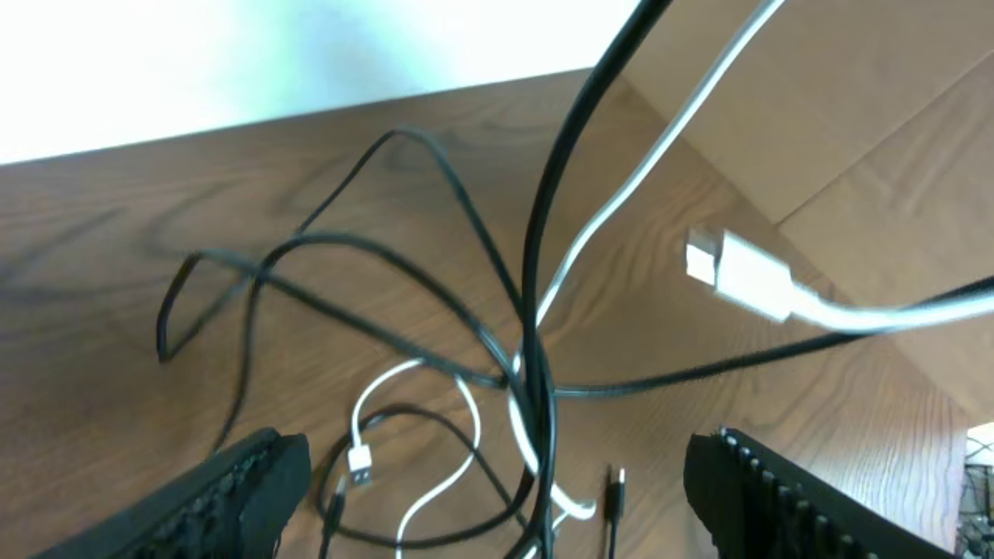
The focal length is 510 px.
Must the jaws be moved left so they line up with the plug near 361,457?
yes
If the gripper moves 13in in the direction it points, is it still short of the plug near 361,457, or not?
no
